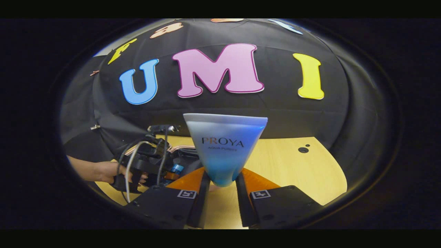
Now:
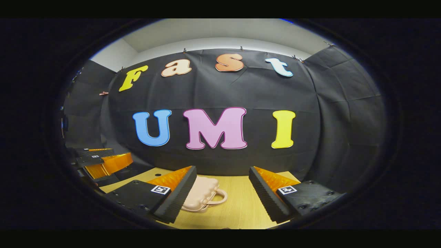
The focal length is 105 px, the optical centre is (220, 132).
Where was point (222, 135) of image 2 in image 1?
[225, 74]
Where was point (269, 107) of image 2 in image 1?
[286, 48]
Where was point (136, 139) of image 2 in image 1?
[125, 102]
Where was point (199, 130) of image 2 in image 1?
[193, 70]
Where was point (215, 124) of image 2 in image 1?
[214, 60]
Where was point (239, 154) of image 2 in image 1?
[254, 103]
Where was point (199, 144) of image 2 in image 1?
[195, 89]
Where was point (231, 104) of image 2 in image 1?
[235, 42]
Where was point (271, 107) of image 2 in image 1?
[288, 49]
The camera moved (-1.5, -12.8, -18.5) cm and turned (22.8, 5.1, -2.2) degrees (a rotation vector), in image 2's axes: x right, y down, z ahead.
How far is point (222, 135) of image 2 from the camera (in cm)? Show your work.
In image 1: (225, 74)
Lens distortion: too large to triangulate
Depth ≈ 61.6 cm
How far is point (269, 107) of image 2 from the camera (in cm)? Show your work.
In image 1: (286, 48)
Lens distortion: too large to triangulate
Depth ≈ 56.8 cm
